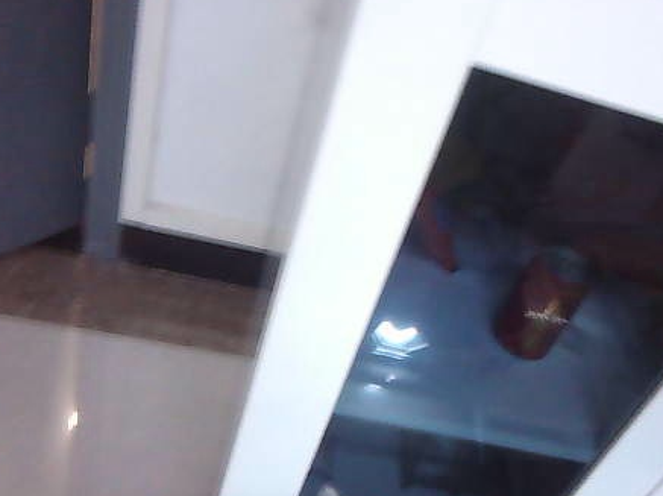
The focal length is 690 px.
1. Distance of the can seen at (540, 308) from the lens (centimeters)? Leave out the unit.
67.0
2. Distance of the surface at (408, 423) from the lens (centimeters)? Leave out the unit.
60.9
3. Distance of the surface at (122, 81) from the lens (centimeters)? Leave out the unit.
107.5
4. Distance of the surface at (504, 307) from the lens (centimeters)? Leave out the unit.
72.5
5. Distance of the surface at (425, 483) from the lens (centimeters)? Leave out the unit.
102.2
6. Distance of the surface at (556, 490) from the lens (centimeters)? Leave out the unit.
68.4
